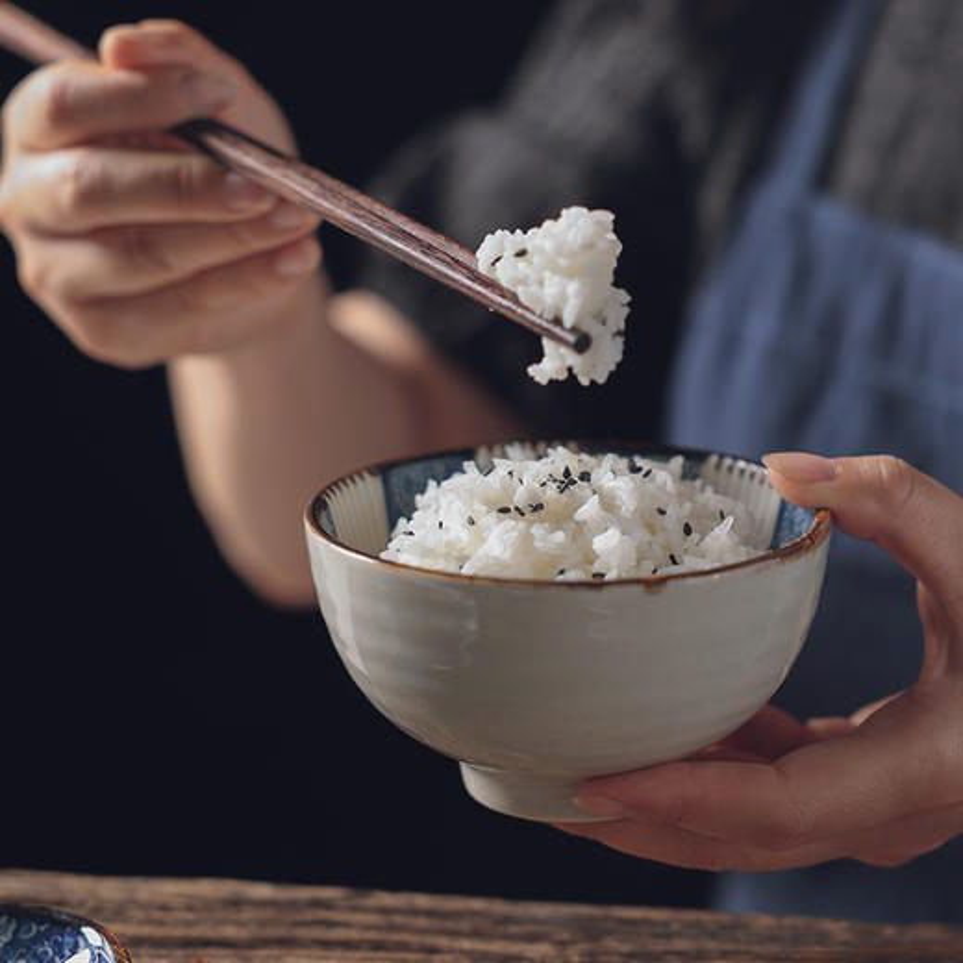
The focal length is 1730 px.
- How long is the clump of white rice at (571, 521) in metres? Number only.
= 0.079
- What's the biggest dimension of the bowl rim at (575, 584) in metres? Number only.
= 0.112
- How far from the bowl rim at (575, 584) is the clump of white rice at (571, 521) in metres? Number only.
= 0.046
